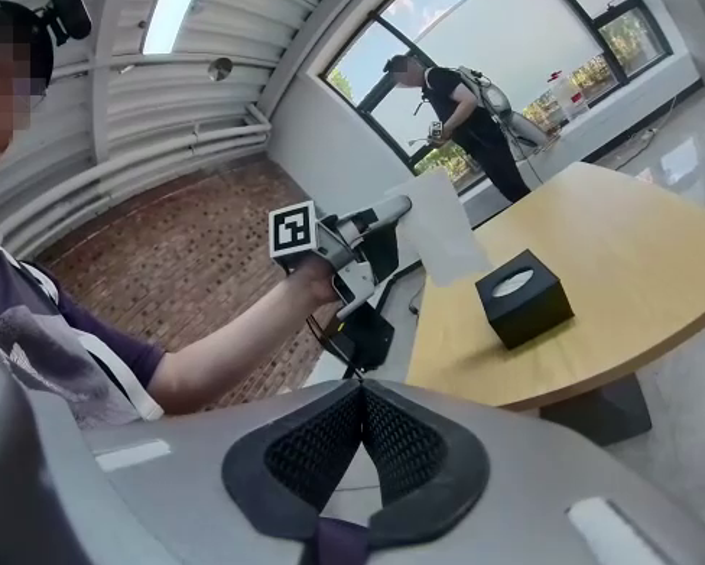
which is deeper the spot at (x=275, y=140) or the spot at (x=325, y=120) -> The more distant is the spot at (x=275, y=140).
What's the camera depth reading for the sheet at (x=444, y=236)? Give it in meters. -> It's about 0.29 metres away.
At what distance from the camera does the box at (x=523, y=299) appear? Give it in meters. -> The box at (x=523, y=299) sits about 0.25 metres away.
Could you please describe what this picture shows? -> A person wearing a gripper device on one arm holds a white sheet beside a table with a black tissue box, while another person stands in the background near the windows.
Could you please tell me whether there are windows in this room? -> Yes, there are windows in the room.
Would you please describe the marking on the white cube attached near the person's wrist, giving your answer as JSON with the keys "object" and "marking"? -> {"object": "white cube", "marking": "black-and-white square fiducial marker"}
